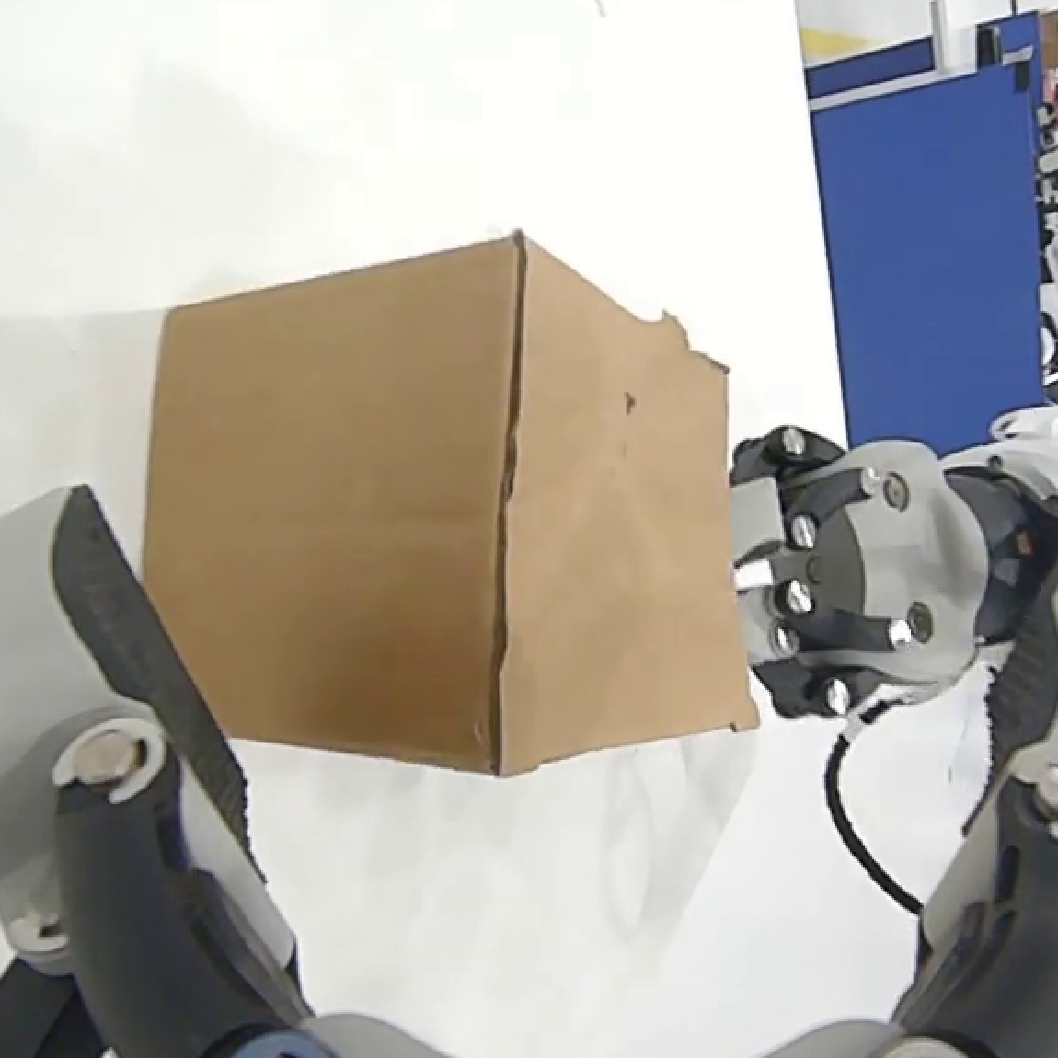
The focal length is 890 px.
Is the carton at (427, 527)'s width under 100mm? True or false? True.
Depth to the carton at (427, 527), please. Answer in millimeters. 132mm.
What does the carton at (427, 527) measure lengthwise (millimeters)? 112mm.
